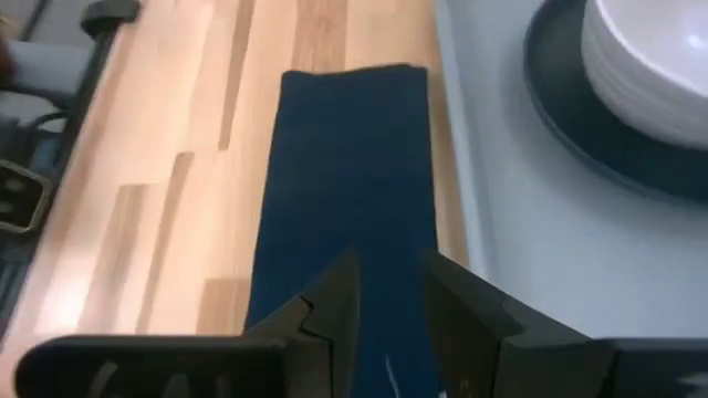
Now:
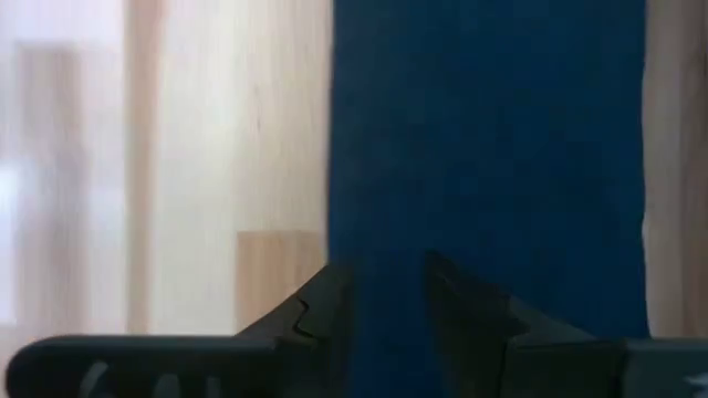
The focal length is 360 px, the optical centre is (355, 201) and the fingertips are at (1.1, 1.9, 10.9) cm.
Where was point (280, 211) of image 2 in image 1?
[229, 268]
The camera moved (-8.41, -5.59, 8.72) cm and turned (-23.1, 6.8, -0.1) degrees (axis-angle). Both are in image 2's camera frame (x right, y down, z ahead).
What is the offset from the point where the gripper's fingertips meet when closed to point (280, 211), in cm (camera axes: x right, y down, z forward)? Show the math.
In image 1: (229, 268)
Lens distortion: small
Corrected for the turn = (229, 268) rotated by (23.1, -6.8, 0.1) degrees = (177, 120)
Disparity in x = 177 − 280 = -103 px
Pixels from centre = 177 − 355 = -178 px
Depth = (focal length × move right − pixels from centre × move ahead) ÷ disparity = (360 × (-8.41) − (-178) × 8.72) ÷ (-103) = (-3027.6 − (-1552.16)) ÷ (-103) = -1475.44 ÷ (-103) = 14.3 cm
Right of the camera = (x − centre x) × depth ÷ focal length = (280 − 355) × 14.3 ÷ 360 = -3.0 cm
Down from the camera = (y − centre y) × depth ÷ focal length = (211 − 201) × 14.3 ÷ 360 = 0.4 cm
Offset = (right, down, depth) − fingertips = (-3.0, 0.4, 14.3) − (1.1, 1.9, 10.9) = (-4.1, -1.5, 3.4) cm
Is that point where the fingertips would close? no
